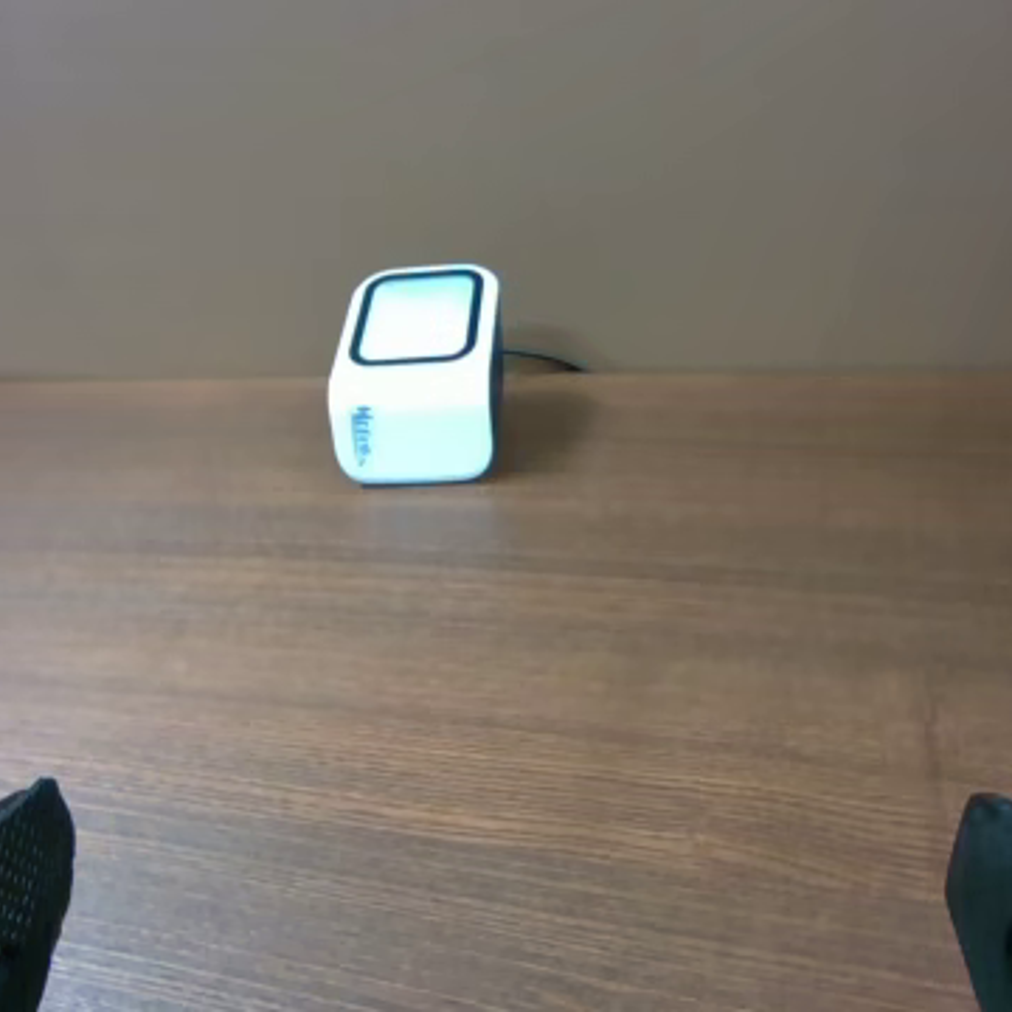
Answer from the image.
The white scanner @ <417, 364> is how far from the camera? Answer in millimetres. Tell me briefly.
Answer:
Measured from the camera, the white scanner @ <417, 364> is 496 mm away.
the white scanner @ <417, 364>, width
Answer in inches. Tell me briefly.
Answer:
Measured across, the white scanner @ <417, 364> comes to 3.7 in.
